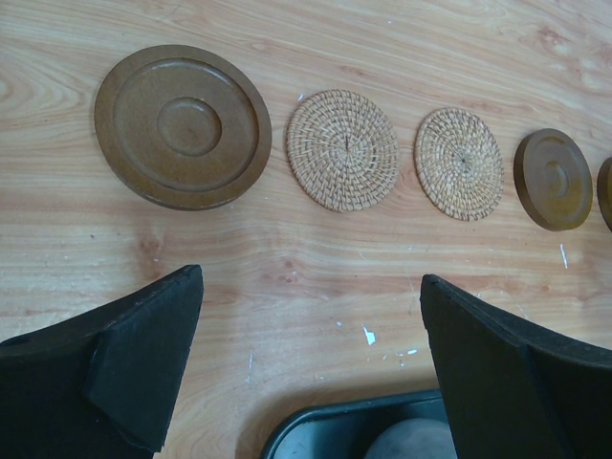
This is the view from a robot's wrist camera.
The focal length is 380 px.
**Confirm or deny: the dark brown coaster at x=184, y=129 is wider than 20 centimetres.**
No

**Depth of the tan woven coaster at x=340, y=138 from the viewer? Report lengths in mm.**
291

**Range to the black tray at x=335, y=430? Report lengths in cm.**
25.9

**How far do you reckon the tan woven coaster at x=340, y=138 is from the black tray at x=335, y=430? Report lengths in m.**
0.215

